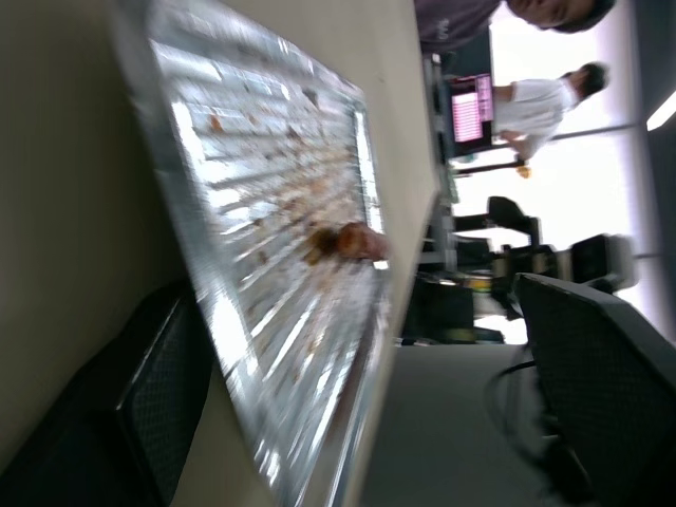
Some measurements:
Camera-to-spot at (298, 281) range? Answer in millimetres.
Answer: 153 millimeters
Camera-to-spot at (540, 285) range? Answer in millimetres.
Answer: 92 millimeters
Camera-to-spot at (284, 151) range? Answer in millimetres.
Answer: 155 millimeters
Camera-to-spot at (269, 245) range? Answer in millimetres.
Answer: 134 millimeters
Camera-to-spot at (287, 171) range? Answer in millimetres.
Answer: 156 millimeters
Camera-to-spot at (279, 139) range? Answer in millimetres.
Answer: 151 millimeters
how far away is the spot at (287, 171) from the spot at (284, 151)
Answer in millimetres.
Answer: 7 millimeters
